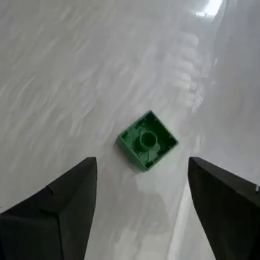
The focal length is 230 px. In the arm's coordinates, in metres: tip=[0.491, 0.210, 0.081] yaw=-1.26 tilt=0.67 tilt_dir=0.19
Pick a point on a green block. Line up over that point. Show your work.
Green block: at (147, 141)
Where the gripper would land: (123, 183)
Error right in the picture ≈ 0.016 m
Error up in the picture ≈ 0.030 m
Picture right, in the arm's axes = (cos(yaw), sin(yaw)) = (cos(-1.26), sin(-1.26)) = (0.306, -0.952)
Picture up, in the arm's axes = (-sin(yaw), cos(yaw)) = (0.952, 0.306)
Move = error right × picture right + error up × picture up = 0.016 × (0.306, -0.952) + 0.030 × (0.952, 0.306) = (0.033, -0.006) m
Target = tip + move = (0.491, 0.210) + (0.033, -0.006) = (0.524, 0.204) m
Distance to move = √(0.033² + (-0.006)²) = 0.034 m
Lined up to begin with (within 0.02 m)? 0.034 ≥ 0.02, so no
